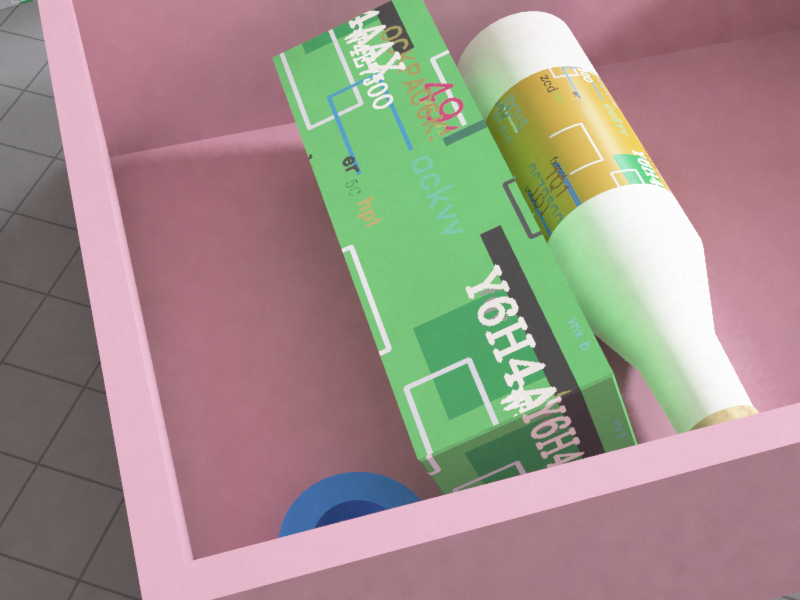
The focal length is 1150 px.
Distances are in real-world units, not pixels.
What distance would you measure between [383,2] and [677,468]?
292 millimetres

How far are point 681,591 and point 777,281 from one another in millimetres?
180

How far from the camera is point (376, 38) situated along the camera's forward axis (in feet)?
1.543

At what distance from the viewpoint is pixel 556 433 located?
37.5 centimetres

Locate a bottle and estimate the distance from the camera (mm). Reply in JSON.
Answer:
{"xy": [604, 213], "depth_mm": 450}

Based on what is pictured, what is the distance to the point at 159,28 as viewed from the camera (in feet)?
1.632

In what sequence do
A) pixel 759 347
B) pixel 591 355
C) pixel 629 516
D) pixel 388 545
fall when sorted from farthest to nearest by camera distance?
pixel 759 347, pixel 591 355, pixel 629 516, pixel 388 545

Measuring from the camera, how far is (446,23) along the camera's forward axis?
543 millimetres

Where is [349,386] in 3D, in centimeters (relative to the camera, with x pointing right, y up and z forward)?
(-2.0, -3.5, 46.5)

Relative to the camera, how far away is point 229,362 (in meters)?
0.471

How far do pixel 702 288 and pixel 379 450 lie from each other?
0.140 metres

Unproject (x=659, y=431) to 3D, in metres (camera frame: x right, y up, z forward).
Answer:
(0.103, -0.052, 0.455)

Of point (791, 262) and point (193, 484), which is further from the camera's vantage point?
point (791, 262)

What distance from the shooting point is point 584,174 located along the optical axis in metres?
0.463

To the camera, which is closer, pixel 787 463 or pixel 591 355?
pixel 787 463

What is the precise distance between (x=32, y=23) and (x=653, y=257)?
364 millimetres

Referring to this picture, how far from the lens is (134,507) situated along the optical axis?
0.976 feet

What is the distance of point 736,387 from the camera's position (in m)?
0.417
